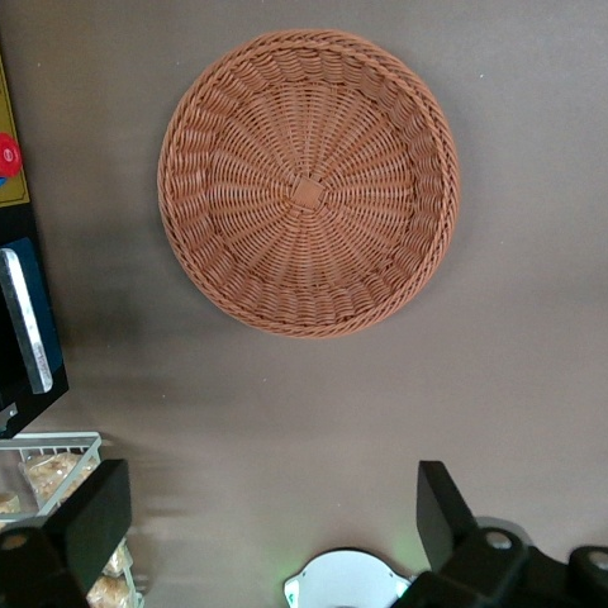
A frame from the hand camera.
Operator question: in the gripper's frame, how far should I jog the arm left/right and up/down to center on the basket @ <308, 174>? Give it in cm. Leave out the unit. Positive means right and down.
0.9, -13.3
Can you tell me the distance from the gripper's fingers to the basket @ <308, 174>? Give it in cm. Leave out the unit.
39.0
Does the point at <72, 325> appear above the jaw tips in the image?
yes
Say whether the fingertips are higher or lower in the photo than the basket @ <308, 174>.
lower
